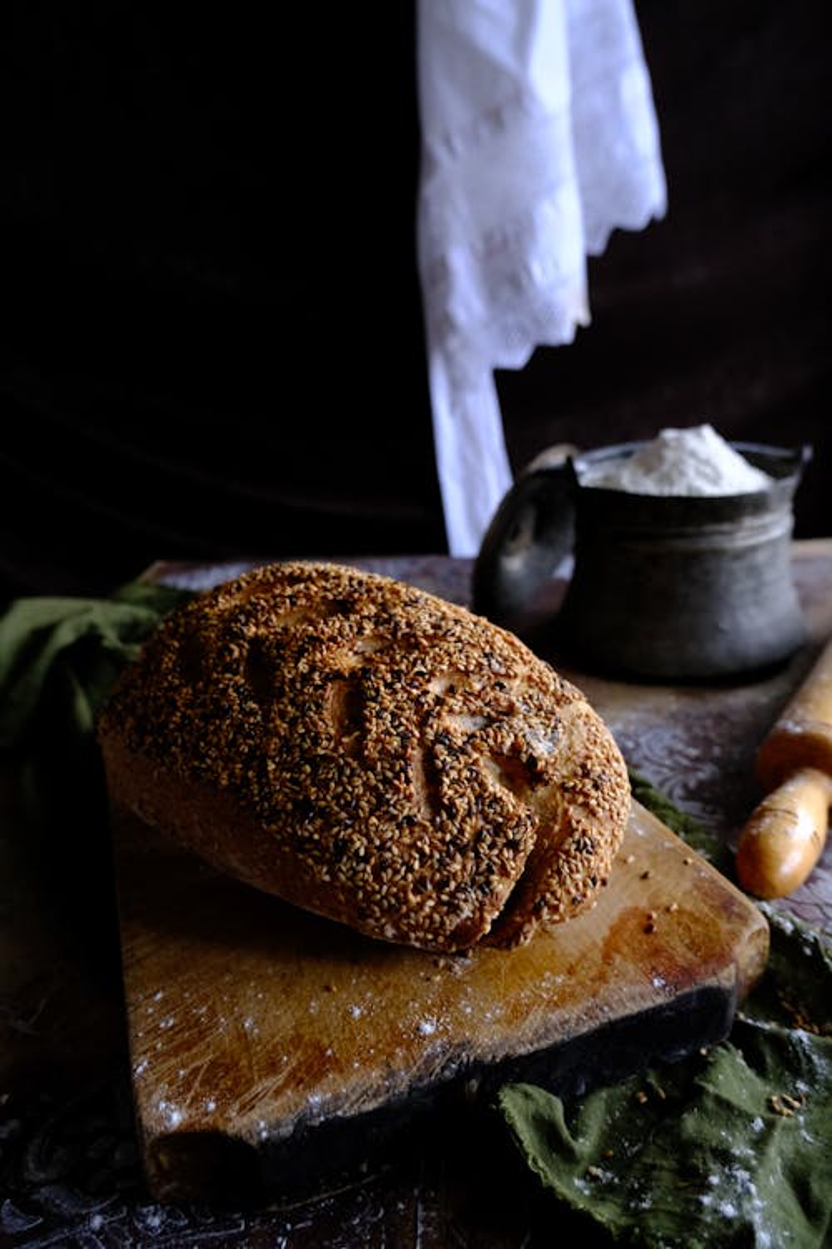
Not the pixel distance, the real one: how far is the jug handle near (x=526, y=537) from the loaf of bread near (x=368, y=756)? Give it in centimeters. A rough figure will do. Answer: 34 cm
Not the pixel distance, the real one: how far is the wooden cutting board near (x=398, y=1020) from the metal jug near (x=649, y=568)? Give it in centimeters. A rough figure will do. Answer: 33 cm
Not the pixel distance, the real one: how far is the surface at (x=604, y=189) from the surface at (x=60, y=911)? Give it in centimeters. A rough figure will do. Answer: 74 cm
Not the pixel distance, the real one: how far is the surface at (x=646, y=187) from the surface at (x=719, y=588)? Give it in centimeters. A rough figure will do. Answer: 47 cm
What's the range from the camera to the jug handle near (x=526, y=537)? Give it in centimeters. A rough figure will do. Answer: 96 cm
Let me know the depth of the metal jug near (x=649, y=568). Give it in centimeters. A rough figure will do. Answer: 88 cm
